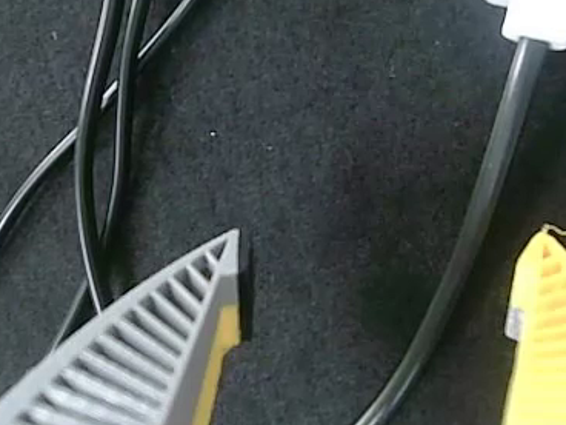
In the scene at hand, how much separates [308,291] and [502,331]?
1.55 inches

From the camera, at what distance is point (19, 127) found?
0.586 feet

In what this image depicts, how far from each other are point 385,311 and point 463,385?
0.065 ft

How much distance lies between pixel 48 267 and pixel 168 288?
0.076 meters

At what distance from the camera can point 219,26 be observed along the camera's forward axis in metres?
0.160

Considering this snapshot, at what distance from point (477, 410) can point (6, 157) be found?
12.7 cm

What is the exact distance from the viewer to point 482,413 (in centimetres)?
13.8

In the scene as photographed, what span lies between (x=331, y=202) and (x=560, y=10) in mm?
58

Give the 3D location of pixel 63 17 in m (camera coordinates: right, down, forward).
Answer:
(-0.056, -0.050, 0.175)

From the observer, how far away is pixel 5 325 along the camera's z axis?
177mm

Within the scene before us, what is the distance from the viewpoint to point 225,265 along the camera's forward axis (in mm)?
111

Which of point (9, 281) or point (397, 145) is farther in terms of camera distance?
point (9, 281)

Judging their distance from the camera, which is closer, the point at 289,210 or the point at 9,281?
the point at 289,210

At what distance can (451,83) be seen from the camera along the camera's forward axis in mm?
141

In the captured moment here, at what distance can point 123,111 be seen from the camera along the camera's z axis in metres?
0.161

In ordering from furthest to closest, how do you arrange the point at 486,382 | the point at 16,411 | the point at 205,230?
the point at 205,230, the point at 486,382, the point at 16,411

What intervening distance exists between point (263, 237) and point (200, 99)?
0.036 meters

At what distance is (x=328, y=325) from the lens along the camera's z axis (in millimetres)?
149

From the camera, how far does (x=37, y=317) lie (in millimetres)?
174

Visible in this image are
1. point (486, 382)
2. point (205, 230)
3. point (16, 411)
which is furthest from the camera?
point (205, 230)

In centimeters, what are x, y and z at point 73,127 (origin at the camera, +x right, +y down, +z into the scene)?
(-5.2, -2.1, 17.3)

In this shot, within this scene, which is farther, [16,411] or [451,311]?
[451,311]

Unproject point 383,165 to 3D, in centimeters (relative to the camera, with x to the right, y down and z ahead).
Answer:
(2.1, -1.0, 14.5)
